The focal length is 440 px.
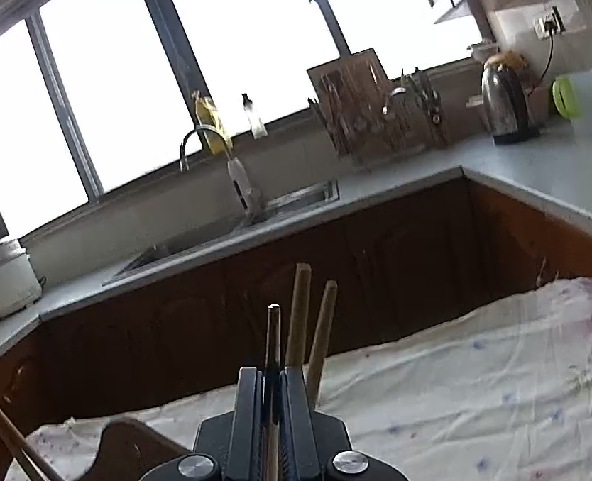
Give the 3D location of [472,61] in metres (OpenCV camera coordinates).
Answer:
(0.744, -0.752, 1.617)

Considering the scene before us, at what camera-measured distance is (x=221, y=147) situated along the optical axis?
166.6cm

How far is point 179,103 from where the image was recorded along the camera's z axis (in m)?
1.855

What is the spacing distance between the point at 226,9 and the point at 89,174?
1013mm

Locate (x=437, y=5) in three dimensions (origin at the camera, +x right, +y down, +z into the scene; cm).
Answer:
(55.0, -89.8, 143.3)

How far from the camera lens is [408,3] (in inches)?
65.70

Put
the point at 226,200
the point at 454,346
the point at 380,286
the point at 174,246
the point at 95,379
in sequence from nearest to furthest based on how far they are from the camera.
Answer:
the point at 454,346, the point at 380,286, the point at 95,379, the point at 174,246, the point at 226,200

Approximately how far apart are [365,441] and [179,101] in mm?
1798

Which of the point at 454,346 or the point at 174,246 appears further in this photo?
the point at 174,246

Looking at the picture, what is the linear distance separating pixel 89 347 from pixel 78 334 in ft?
0.191

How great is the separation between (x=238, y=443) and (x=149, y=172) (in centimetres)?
190.1

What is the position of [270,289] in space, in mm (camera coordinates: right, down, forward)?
(-73, 140, 1237)

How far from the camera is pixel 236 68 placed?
1.798 meters

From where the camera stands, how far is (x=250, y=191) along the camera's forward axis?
1594mm

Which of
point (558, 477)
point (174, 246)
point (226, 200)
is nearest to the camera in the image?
point (558, 477)

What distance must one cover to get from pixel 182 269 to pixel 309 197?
53.6 centimetres

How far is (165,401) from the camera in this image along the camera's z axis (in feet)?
4.438

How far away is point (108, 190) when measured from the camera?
1885 millimetres

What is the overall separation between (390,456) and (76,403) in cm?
137.8

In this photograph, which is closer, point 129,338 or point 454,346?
point 454,346

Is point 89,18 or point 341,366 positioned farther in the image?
point 89,18

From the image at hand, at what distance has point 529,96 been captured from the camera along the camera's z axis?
1.240 meters

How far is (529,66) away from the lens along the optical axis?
1.414m
